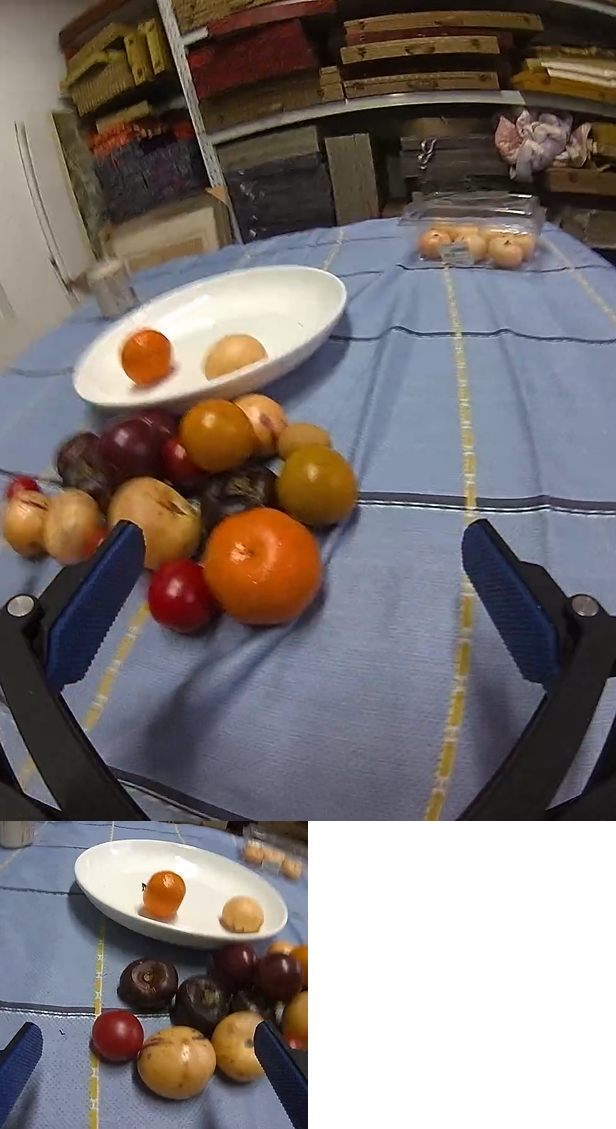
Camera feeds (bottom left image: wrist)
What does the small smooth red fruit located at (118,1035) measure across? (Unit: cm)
About 3.1 cm.
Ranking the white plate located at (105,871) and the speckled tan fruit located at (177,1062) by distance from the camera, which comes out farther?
The white plate.
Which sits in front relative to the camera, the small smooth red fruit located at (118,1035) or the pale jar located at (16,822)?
The small smooth red fruit.
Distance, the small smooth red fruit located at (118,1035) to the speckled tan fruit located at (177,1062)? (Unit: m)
About 0.038 m.
